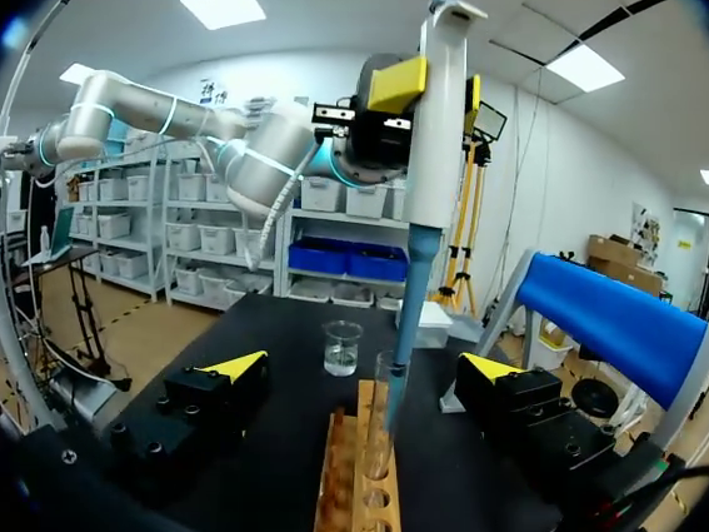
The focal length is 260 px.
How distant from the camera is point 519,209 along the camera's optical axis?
7.382 ft

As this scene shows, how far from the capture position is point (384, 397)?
0.148m

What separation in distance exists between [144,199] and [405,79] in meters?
2.693

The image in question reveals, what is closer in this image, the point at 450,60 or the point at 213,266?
the point at 450,60

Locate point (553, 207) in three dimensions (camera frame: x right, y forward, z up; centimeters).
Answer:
(215.4, 222.2, 64.0)

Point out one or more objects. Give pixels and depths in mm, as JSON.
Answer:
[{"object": "tube", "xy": [382, 423], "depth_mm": 152}]

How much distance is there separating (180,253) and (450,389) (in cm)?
227.8

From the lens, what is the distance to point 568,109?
6.260 feet

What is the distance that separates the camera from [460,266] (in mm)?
2241

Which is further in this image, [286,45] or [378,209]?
[286,45]

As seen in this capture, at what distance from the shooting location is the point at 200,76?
2008mm

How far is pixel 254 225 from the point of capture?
88.16 inches

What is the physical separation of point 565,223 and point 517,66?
178.1 cm

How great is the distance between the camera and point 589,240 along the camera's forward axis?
2.172 m

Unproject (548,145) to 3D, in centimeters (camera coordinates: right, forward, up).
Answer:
(209.3, 207.4, 131.1)

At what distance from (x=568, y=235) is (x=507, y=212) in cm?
97.7

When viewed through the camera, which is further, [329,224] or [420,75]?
[329,224]

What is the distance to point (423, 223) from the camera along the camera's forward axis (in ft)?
0.388
